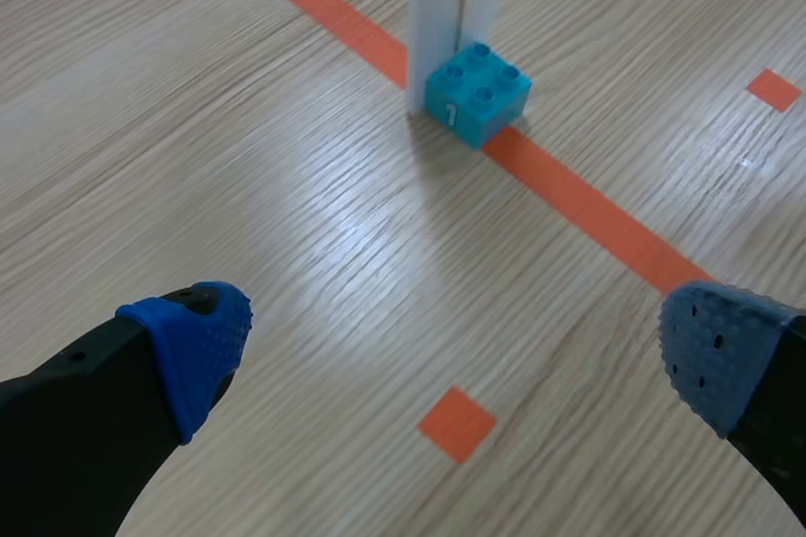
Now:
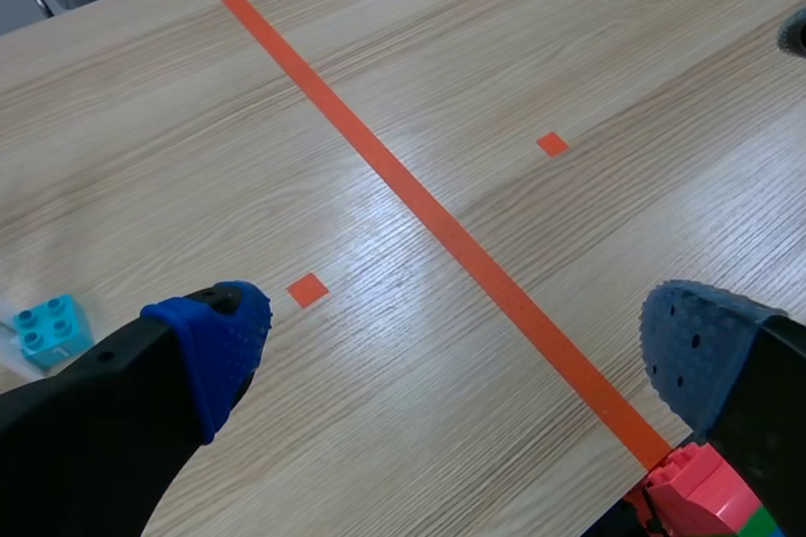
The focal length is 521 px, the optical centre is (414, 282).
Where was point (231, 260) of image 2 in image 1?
[307, 401]
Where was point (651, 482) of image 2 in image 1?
out of view
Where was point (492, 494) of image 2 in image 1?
out of view
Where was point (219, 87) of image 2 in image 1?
[203, 68]
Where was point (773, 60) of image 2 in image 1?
out of view
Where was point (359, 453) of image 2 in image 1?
out of view
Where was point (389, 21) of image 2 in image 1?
out of view
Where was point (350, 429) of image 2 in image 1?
out of view
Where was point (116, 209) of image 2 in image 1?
[65, 324]
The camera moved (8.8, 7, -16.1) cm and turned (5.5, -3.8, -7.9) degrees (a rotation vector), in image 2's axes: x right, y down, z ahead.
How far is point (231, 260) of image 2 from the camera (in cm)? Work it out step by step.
Match in image 1: (307, 401)
Lens distortion: small
Without the rotation = (307, 401) rotated by (-5.5, 3.8, 7.9) degrees = (321, 439)
Parallax in y = 439 − 260 = 179 px
Pixels from centre = 439 − 282 = 157 px
Depth = (focal length × move down − pixels from centre × move ahead) ÷ parallax = (521 × 7 − 157 × (-16.1)) ÷ 179 = (3647 − (-2527.7)) ÷ 179 = 6174.7 ÷ 179 = 34.5 cm
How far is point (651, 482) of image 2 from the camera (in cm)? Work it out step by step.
Match in image 1: out of view, so can't triangulate
Estimated depth ≈ 27.0 cm
